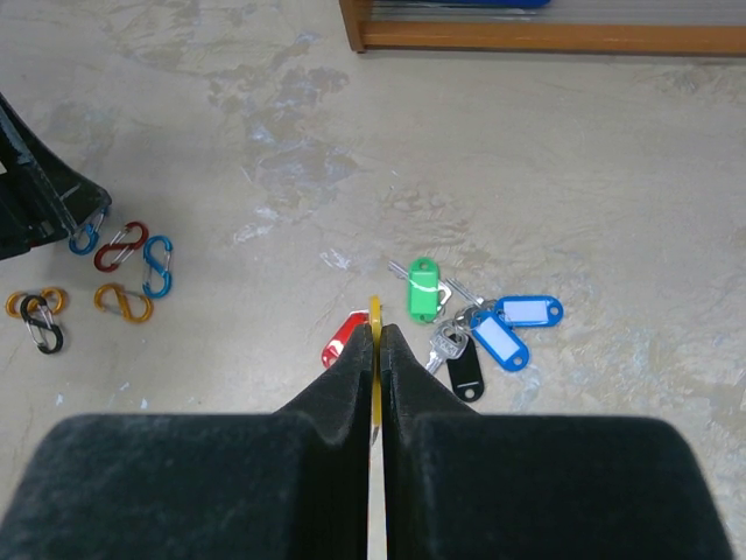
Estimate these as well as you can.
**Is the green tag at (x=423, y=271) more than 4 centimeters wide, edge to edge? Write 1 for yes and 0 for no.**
0

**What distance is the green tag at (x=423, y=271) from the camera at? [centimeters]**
33.9 centimeters

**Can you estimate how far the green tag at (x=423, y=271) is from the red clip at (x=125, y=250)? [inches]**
9.6 inches

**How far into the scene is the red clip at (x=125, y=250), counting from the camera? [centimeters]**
37.3 centimeters

